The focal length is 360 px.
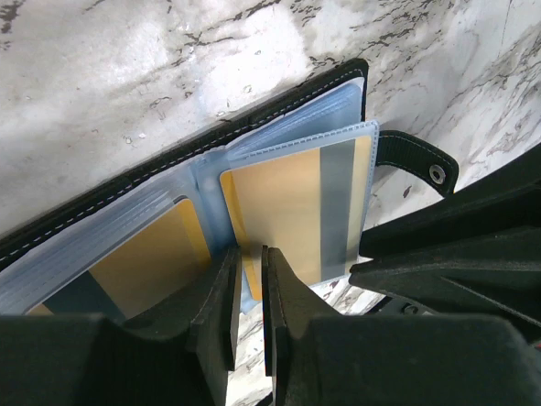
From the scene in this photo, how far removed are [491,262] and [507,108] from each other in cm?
20.9

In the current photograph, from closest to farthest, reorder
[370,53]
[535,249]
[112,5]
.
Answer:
[112,5]
[535,249]
[370,53]

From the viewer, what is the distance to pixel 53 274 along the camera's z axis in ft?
0.30

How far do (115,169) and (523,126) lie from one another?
36.9 cm

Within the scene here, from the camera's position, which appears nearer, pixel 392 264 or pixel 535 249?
pixel 535 249

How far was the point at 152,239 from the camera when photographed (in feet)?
0.35

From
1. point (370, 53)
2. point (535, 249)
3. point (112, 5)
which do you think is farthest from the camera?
point (370, 53)

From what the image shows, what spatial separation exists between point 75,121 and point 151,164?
0.02 metres

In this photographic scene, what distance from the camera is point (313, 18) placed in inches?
4.68

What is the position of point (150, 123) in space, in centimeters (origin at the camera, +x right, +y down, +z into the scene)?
(-3.4, -2.3, 10.2)

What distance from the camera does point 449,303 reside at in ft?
0.53

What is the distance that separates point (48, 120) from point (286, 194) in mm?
77

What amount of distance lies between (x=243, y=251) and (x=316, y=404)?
111 millimetres

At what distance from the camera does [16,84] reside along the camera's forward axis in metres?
0.08

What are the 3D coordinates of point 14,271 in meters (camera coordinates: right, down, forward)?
(-0.065, 0.017, 0.089)

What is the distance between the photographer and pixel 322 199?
140 mm

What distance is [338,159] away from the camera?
128mm

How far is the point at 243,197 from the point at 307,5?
0.07 metres

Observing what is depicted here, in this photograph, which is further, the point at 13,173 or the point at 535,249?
the point at 535,249

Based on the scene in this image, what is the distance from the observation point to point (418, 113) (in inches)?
7.76

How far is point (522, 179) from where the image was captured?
0.14m

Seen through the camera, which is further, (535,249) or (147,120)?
(535,249)

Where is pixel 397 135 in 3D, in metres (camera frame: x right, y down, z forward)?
(0.061, -0.032, 0.172)
